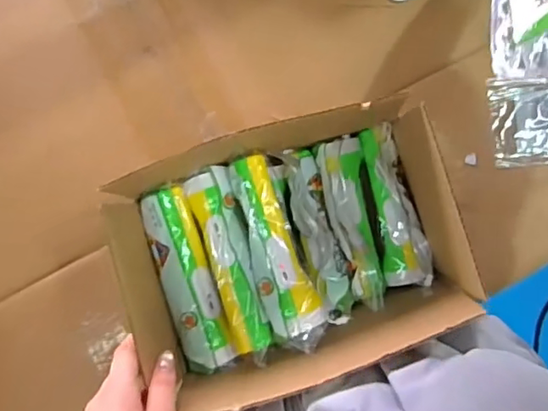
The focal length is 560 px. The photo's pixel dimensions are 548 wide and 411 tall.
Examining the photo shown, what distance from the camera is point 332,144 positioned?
570 millimetres

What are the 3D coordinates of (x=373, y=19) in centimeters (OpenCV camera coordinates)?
(11.8, -22.2, 63.8)

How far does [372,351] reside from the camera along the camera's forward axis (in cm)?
45.2

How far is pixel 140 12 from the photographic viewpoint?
64.4cm

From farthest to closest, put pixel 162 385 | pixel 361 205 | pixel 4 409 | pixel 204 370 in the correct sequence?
pixel 4 409 > pixel 361 205 > pixel 204 370 > pixel 162 385

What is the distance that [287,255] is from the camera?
20.52 inches

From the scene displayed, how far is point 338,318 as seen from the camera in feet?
1.83

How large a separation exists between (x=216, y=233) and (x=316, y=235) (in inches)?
4.26

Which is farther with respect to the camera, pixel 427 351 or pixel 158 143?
pixel 158 143

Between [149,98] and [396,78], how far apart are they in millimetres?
285

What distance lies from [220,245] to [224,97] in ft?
0.65

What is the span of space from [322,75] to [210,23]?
144mm

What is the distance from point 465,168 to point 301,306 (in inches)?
10.42

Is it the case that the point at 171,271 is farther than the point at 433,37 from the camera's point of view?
No

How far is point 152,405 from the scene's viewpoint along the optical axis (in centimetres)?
43.0

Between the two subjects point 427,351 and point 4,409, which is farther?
point 4,409

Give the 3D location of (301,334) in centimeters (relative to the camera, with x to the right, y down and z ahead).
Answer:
(2.6, 11.2, 50.8)

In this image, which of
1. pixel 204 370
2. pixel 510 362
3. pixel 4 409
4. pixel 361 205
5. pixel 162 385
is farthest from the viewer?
pixel 4 409

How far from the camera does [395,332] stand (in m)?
0.47

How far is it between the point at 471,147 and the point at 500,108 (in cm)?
5.8

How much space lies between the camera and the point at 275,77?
0.65 metres

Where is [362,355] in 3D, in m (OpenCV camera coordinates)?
(0.072, 0.118, 0.456)

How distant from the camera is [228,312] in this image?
0.53 m
